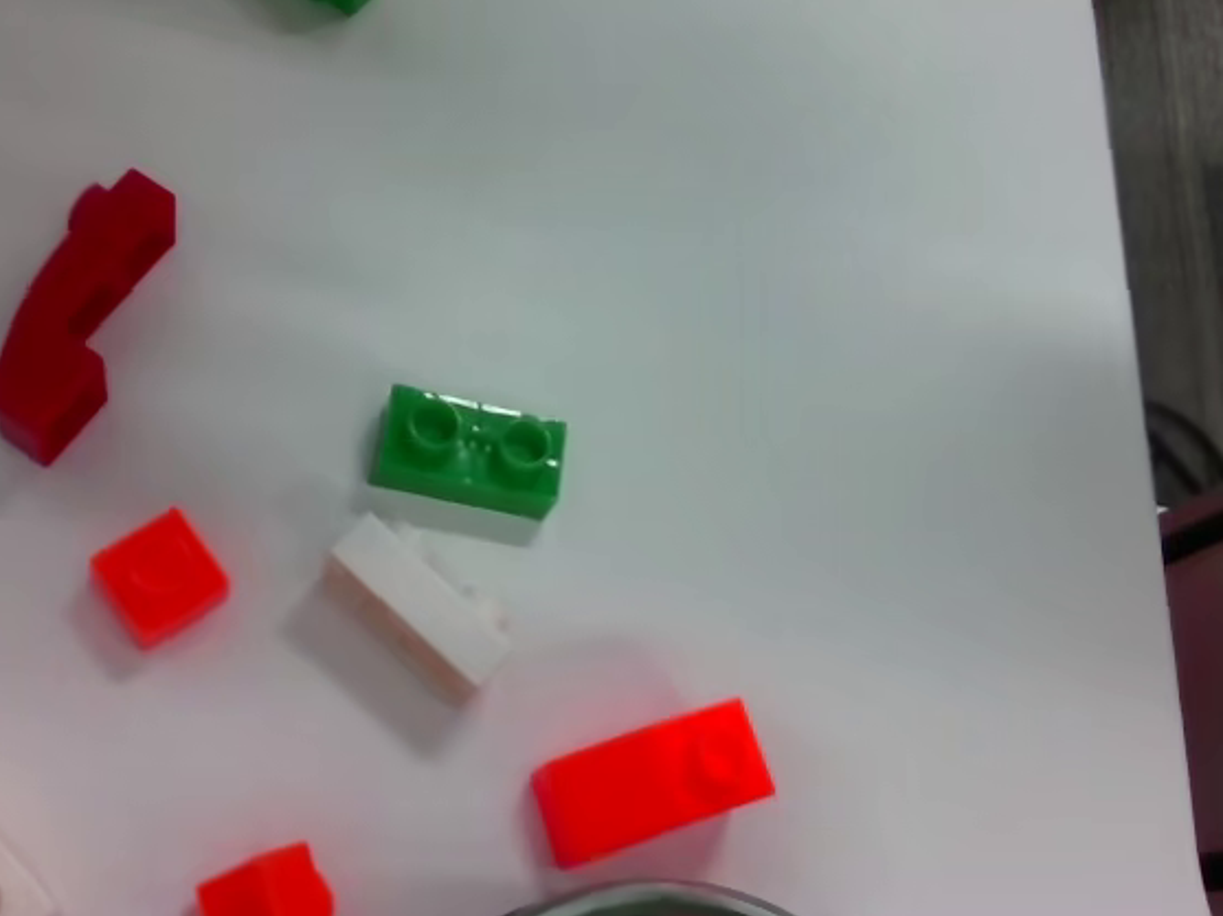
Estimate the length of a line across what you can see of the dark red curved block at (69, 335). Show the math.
True size ≈ 5.0 cm
Endpoints: (21, 448), (140, 172)
Apparent size = √((140 - 21)² + (448 - 172)²) = 301 px
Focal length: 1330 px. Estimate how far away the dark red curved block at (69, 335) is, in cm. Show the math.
Distance from the camera = focal length · true size / apparent size = 1330 · 5.0 / 301 = 22.1 cm
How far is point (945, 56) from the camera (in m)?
0.300
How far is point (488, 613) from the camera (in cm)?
21.1
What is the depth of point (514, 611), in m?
0.225
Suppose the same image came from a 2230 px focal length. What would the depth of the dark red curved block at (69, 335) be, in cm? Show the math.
Distance from the camera = focal length · true size / apparent size = 2230 · 5.0 / 301 = 37.0 cm
